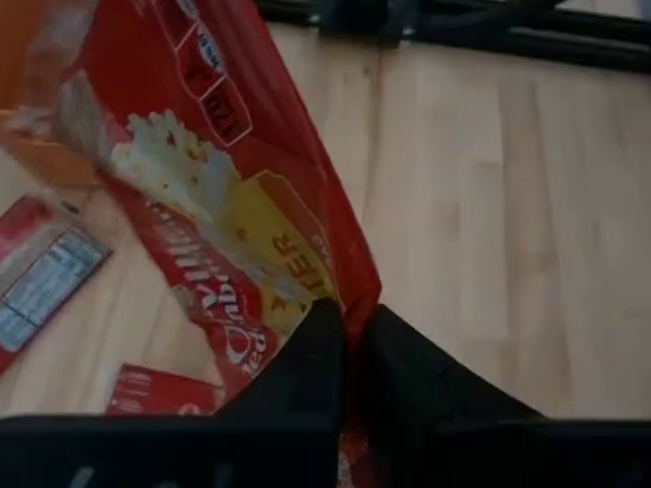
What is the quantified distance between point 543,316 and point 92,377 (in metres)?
0.382

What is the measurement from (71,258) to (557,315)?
42.5 cm

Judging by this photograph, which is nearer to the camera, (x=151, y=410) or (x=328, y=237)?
(x=328, y=237)

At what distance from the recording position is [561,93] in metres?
0.567

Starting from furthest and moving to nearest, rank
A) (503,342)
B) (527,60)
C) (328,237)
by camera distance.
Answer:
(527,60), (503,342), (328,237)

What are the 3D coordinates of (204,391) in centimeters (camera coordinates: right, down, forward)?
(-9.2, 11.2, 36.5)

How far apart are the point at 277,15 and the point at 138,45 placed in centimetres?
51.0

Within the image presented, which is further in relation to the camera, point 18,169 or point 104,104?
point 18,169

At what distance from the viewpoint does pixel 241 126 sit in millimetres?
110

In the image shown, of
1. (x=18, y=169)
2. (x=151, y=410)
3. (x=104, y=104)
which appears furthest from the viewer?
(x=18, y=169)

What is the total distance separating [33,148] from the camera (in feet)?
1.246

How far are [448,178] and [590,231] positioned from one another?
14.6 cm

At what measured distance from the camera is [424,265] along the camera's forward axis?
1.458ft

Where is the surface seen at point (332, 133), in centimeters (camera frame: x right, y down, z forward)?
(0.8, -11.5, 50.6)

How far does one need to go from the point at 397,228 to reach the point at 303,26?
0.290m

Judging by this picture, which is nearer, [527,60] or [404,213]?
[404,213]

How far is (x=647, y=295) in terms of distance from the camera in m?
0.452

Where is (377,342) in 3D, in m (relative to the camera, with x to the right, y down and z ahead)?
(0.009, 0.017, 0.085)

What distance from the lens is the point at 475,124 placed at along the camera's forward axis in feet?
1.741

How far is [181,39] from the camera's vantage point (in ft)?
0.360

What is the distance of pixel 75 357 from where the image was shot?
37.6 centimetres

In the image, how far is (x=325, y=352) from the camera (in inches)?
3.09

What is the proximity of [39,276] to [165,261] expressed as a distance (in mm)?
308
